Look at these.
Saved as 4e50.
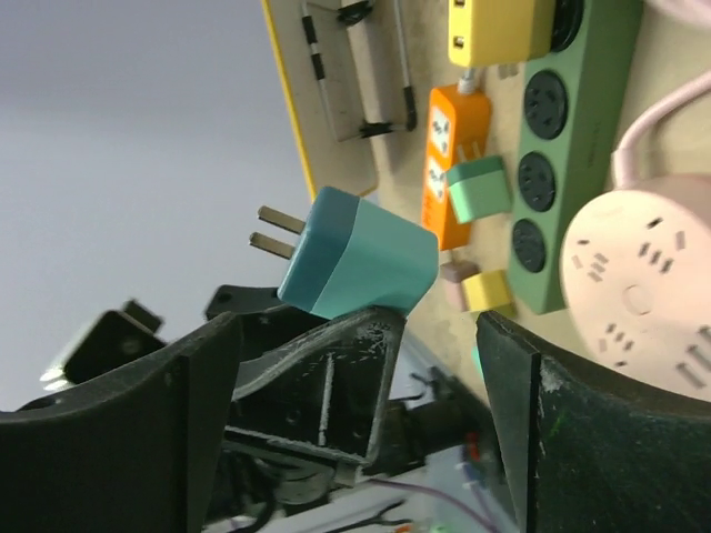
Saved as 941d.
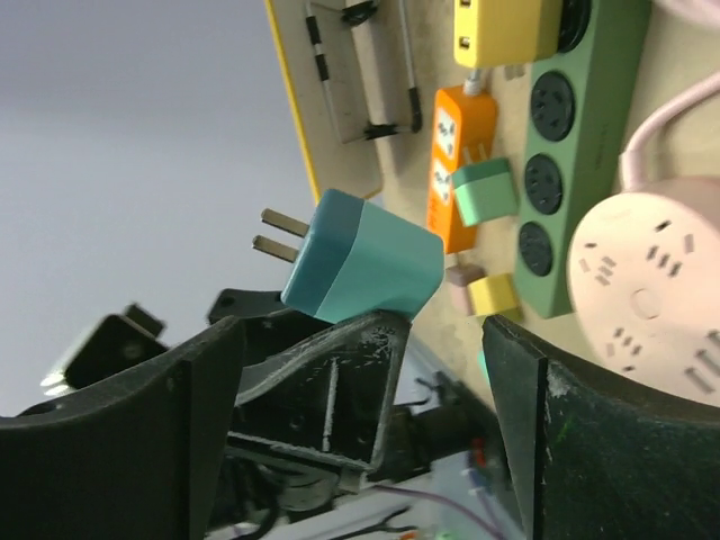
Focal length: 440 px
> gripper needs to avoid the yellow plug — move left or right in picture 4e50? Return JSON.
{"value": "left"}
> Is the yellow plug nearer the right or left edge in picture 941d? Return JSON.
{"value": "right"}
